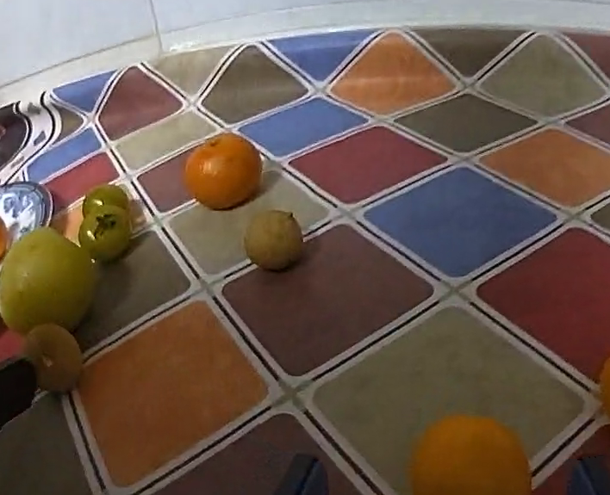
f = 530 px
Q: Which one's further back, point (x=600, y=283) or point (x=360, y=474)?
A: Point (x=600, y=283).
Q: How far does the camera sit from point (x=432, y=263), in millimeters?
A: 222 mm.
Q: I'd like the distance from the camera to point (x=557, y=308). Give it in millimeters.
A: 188 mm.
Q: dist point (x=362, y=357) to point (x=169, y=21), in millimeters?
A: 365 mm.
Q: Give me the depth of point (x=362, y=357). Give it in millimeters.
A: 190 mm.
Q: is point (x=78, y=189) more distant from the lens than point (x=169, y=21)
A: No.
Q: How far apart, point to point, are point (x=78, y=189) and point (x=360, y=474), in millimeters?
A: 297 mm.
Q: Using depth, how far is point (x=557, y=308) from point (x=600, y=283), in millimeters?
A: 26 mm.
